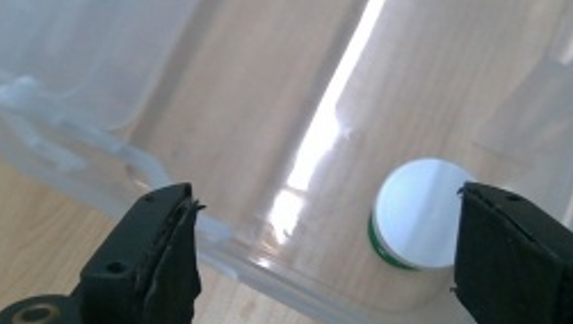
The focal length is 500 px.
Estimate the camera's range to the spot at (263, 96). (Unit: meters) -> It's about 0.257 m away.
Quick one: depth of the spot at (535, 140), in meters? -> Roughly 0.237 m from the viewpoint.
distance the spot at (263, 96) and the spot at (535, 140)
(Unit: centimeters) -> The distance is about 13.3 cm.
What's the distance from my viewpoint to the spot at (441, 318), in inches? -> It's roughly 8.8 in from the lens.
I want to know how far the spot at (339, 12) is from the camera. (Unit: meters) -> Its depth is about 0.264 m.
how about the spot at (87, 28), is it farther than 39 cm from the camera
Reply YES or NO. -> NO.
